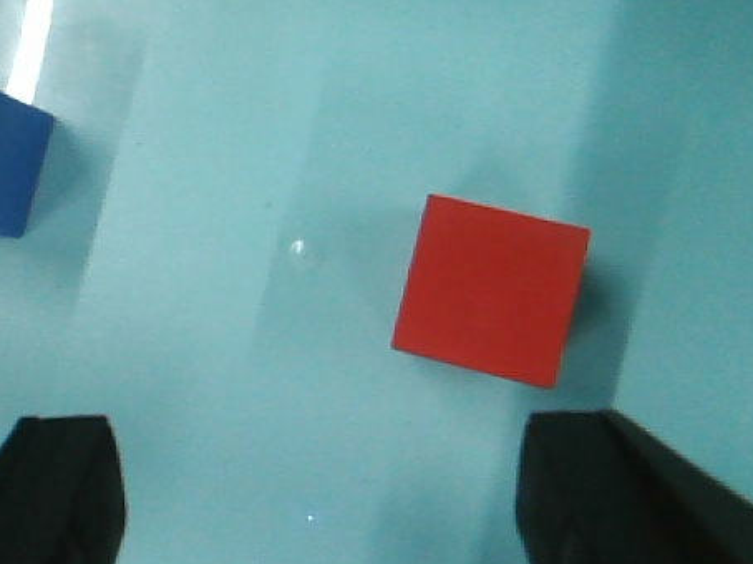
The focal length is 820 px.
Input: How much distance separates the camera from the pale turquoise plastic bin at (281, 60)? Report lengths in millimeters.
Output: The pale turquoise plastic bin at (281, 60) sits about 232 millimeters away.
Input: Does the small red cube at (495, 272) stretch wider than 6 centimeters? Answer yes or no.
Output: no
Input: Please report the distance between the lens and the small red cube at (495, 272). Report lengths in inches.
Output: 7.5 inches or so.
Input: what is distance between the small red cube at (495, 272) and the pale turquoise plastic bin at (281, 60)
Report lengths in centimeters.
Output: roughly 8.9 centimeters
